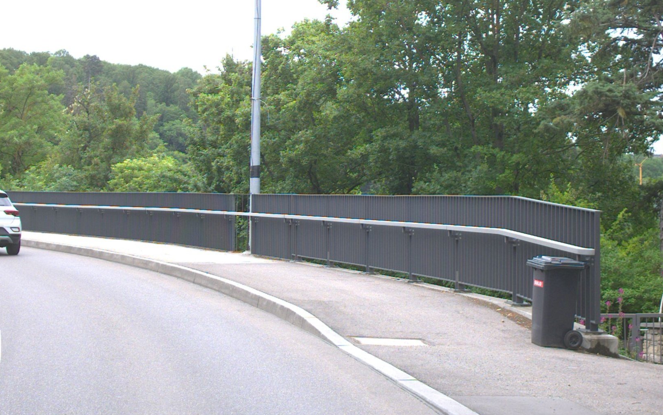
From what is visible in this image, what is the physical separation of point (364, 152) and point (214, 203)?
229 inches

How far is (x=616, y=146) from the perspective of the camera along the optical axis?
30352 mm

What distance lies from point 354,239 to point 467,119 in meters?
6.93

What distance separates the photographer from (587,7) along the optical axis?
1186 inches

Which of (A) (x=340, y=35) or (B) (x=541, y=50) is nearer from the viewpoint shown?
(B) (x=541, y=50)

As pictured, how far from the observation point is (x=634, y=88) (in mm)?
25526

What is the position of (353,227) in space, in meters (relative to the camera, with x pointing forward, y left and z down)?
(24.58, -0.38, 0.35)

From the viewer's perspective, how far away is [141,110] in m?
49.0

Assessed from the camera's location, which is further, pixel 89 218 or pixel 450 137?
pixel 89 218

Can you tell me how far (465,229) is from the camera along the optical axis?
61.6ft

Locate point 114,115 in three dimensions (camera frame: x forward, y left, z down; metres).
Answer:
(49.76, 7.74, -3.25)

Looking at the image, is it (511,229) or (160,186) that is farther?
(160,186)

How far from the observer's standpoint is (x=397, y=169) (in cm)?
3279

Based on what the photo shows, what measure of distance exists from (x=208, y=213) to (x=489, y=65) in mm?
7533

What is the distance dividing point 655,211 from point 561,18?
4.82 metres

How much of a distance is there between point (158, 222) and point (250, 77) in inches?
187

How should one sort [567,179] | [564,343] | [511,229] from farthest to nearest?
[567,179] > [511,229] > [564,343]

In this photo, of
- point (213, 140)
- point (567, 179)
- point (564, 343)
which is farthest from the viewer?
point (213, 140)

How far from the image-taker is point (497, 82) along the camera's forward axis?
2971 centimetres

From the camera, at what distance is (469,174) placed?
2904 centimetres

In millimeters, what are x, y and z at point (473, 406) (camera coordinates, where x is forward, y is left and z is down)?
(10030, -1017, 1416)

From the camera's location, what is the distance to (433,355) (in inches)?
526

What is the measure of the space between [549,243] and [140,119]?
113ft
